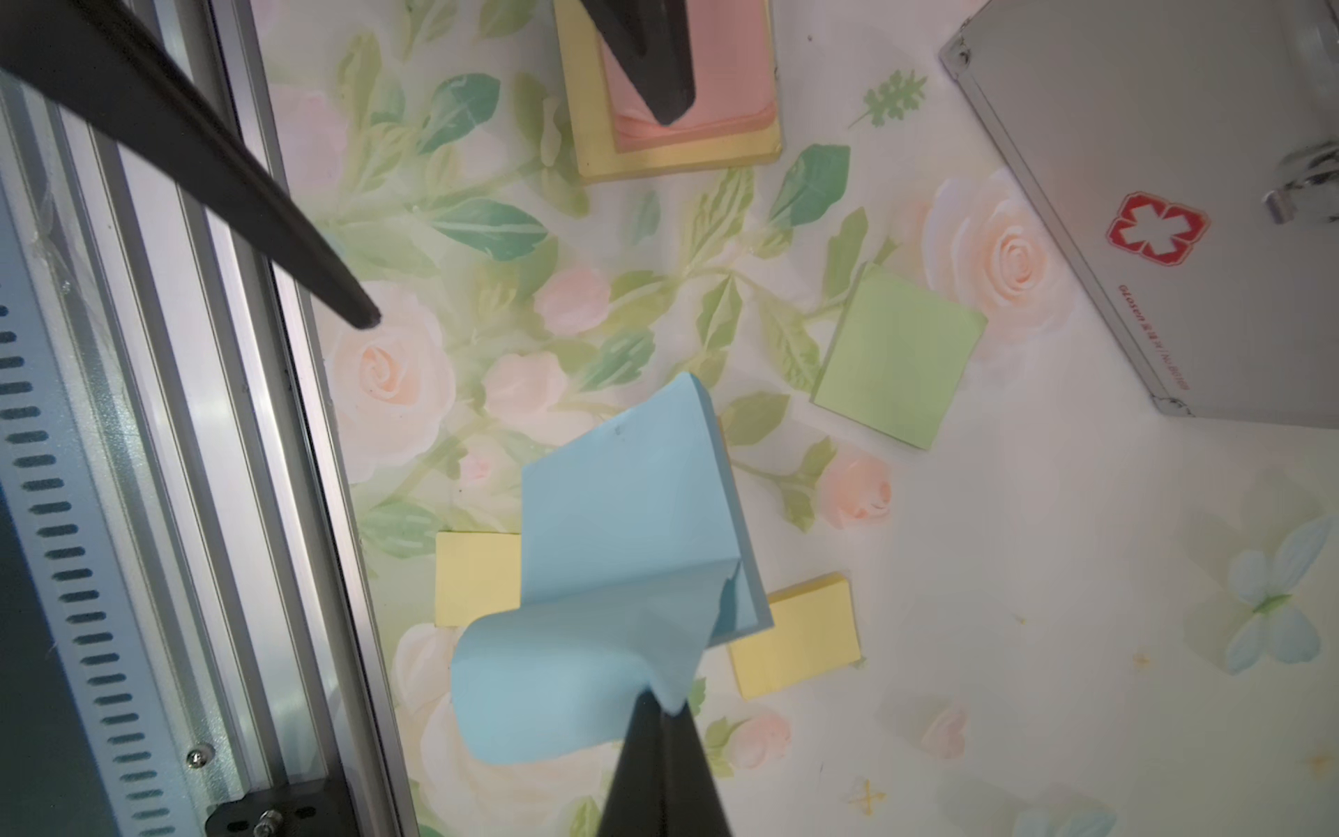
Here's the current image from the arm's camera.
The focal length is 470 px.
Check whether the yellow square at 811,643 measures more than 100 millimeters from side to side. No
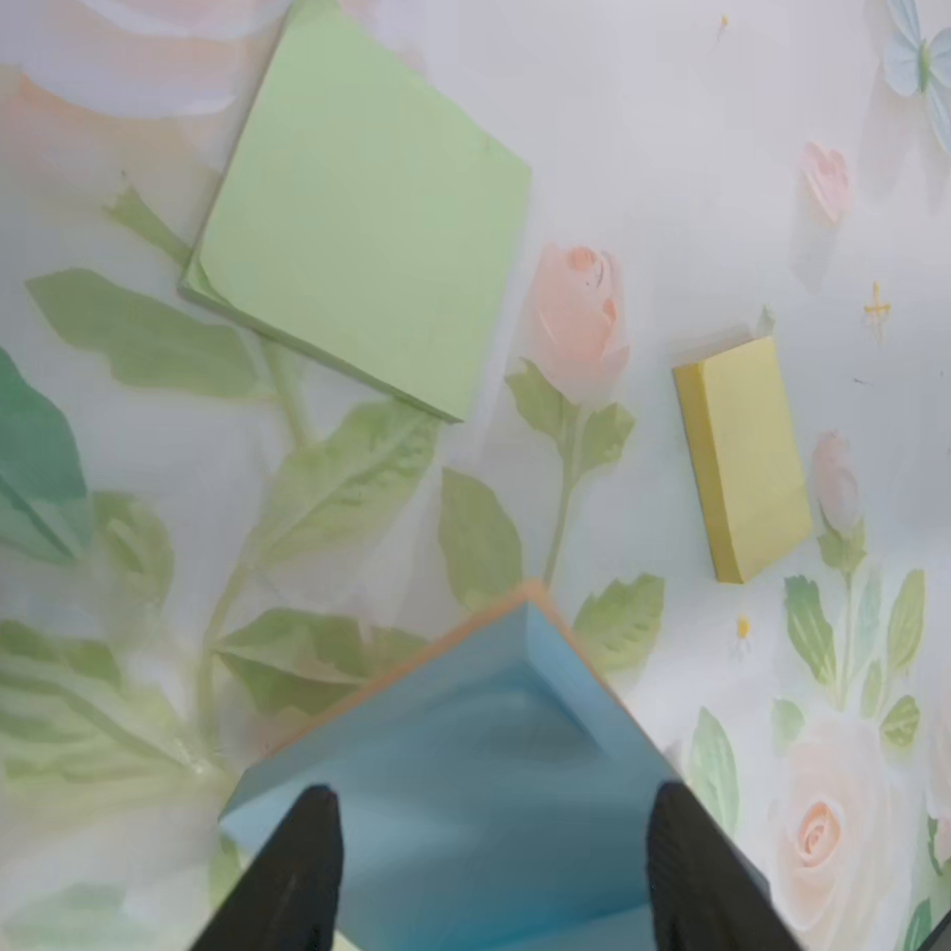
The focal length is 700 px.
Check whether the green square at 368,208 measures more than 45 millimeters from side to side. Yes
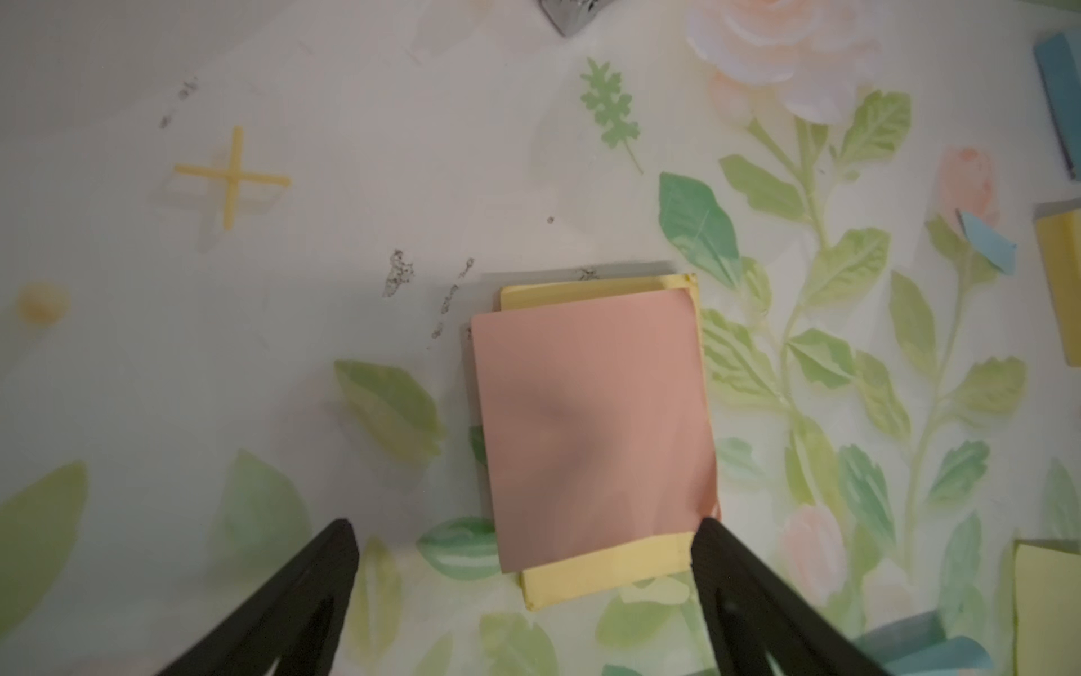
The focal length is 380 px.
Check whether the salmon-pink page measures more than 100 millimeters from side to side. No
